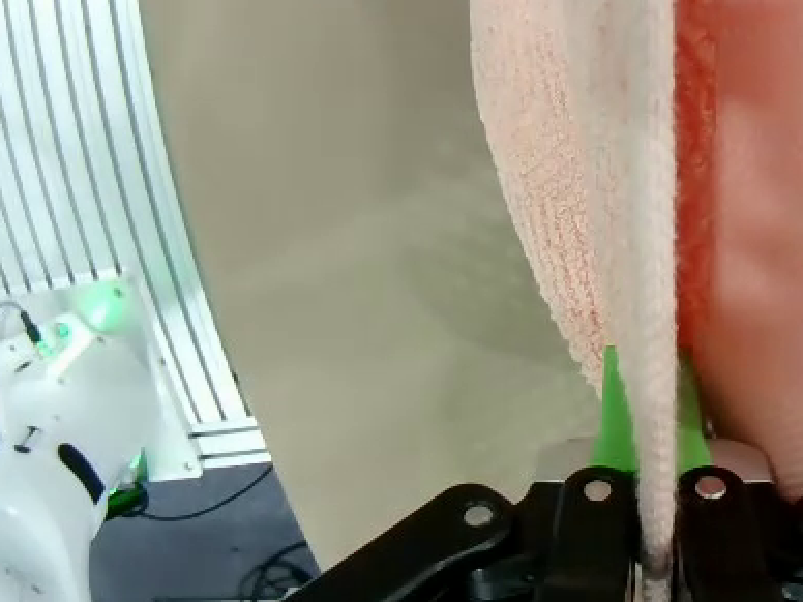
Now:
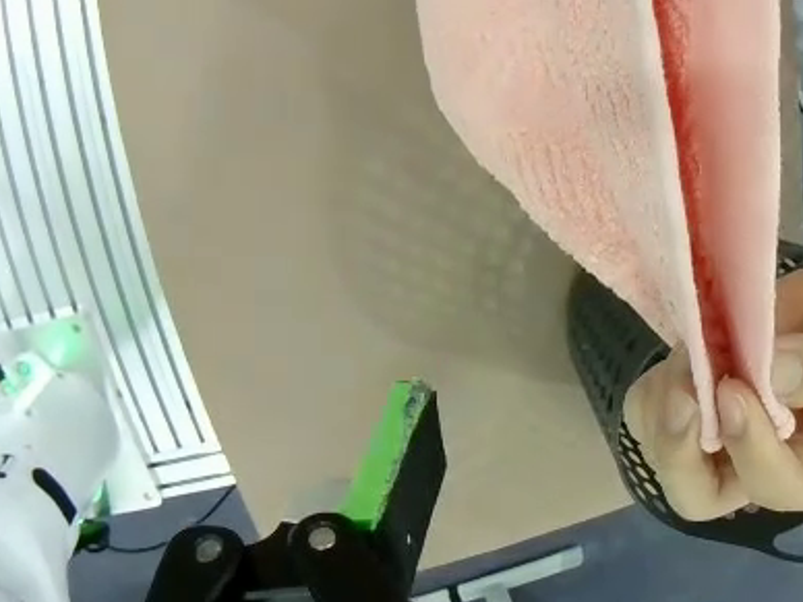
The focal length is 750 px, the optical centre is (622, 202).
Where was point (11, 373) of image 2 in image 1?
[48, 334]
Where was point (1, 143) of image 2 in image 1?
[44, 94]
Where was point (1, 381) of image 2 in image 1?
[36, 343]
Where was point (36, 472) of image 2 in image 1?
[62, 448]
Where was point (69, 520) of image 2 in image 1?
[95, 498]
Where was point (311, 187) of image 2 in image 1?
[371, 165]
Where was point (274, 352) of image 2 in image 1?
[322, 341]
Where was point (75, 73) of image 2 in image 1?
[124, 22]
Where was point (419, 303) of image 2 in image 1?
[486, 298]
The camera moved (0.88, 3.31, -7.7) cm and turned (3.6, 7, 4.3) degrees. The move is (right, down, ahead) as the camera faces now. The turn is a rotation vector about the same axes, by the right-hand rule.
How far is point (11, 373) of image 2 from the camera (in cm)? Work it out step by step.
Match in image 1: (48, 334)
Lens distortion: too large to triangulate
Depth ≈ 56.7 cm
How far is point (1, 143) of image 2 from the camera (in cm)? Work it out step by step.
Match in image 1: (44, 94)
Lens distortion: too large to triangulate
Depth ≈ 55.3 cm
